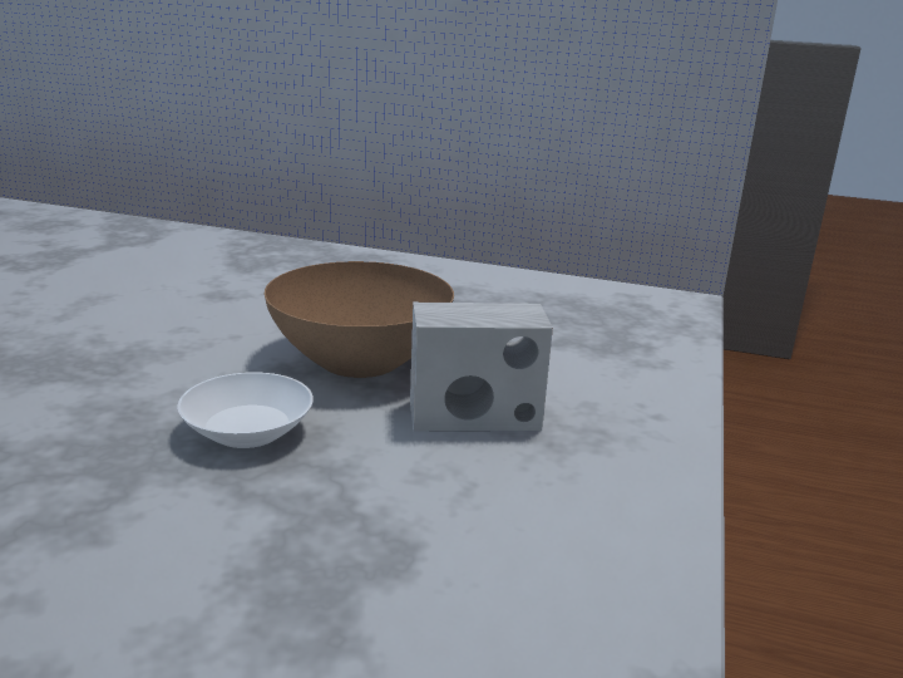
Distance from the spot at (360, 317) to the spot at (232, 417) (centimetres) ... 17
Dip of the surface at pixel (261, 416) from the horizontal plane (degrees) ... 0
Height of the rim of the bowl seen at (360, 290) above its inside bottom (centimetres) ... 6
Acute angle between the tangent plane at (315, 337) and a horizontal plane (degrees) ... 69
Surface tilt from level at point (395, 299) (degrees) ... 56
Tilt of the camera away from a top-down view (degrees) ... 67
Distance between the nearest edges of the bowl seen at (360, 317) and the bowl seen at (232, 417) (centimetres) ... 3
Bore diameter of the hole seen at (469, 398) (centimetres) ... 3
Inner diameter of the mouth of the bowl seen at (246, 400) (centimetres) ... 8
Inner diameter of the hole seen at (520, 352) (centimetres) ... 2
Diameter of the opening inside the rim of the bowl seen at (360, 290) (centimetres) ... 14
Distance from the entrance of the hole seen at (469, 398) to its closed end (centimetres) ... 4
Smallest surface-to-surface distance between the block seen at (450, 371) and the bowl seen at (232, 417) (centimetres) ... 7
